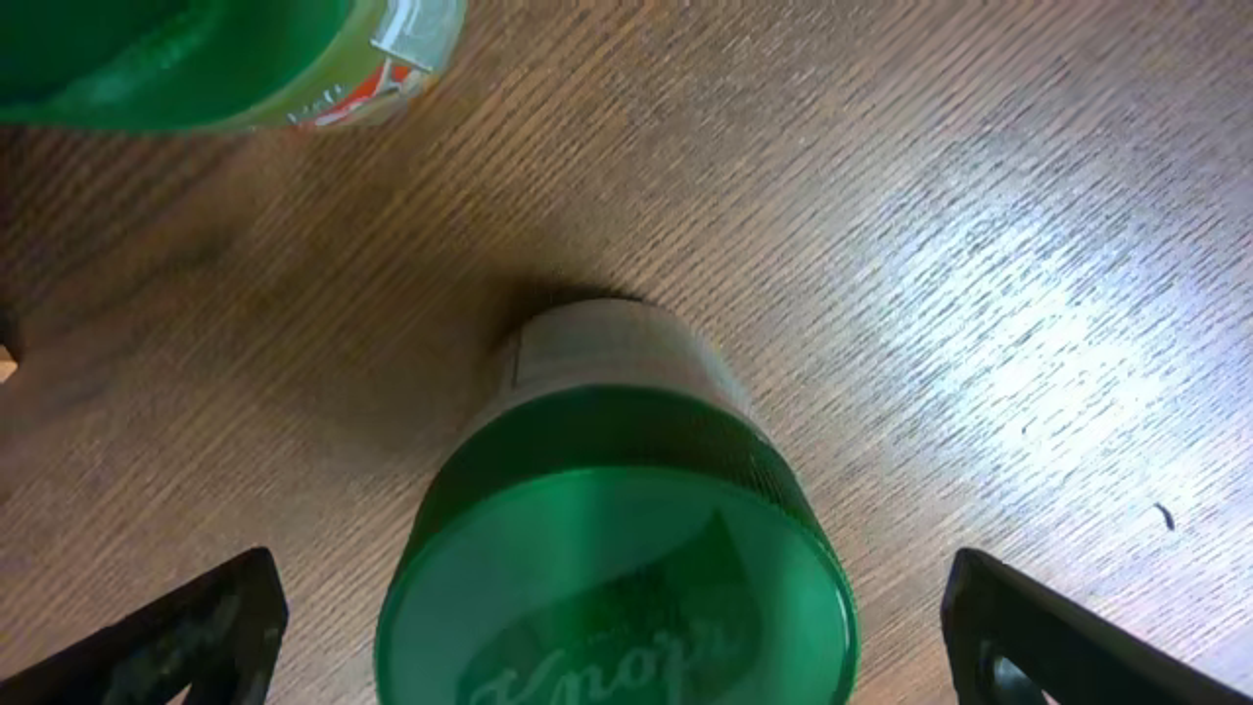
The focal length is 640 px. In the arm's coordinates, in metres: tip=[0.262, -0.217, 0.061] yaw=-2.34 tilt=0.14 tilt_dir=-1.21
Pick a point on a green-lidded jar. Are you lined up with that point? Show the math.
Green-lidded jar: at (617, 568)
Going straight down, the gripper lands at: (619, 583)
Error right in the picture ~ -0.001 m
Error up in the picture ~ 0.011 m
Picture right, in the arm's axes = (cos(yaw), sin(yaw)) = (cos(-2.34), sin(-2.34)) = (-0.696, -0.718)
Picture up, in the arm's axes = (-sin(yaw), cos(yaw)) = (0.718, -0.696)
Move = error right * picture right + error up * picture up = -0.001 * (-0.696, -0.718) + 0.011 * (0.718, -0.696) = (0.009, -0.007) m
New position = tip + move = (0.262, -0.217) + (0.009, -0.007) = (0.271, -0.224) m
Length of the move = sqrt(0.009**2 + (-0.007)**2) = 0.011 m
Lined up (within 0.02 m)? 0.011 < 0.02, so yes
